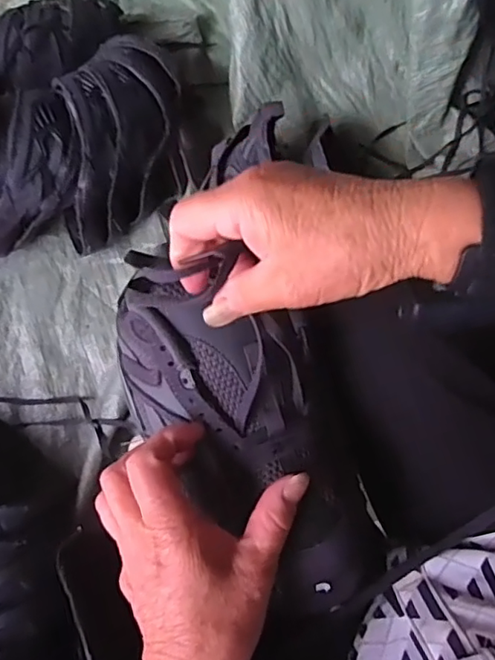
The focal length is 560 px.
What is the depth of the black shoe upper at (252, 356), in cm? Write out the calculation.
Opposite edges: (219, 143), (327, 611)
Real size ~ 29.3 cm
Size in the image = sqrt((327 - 219)**2 + (611 - 143)**2) = 480 px
Distance from the camera = focal length * real size / size in the image = 560 * 29.3 / 480 = 34.2 cm
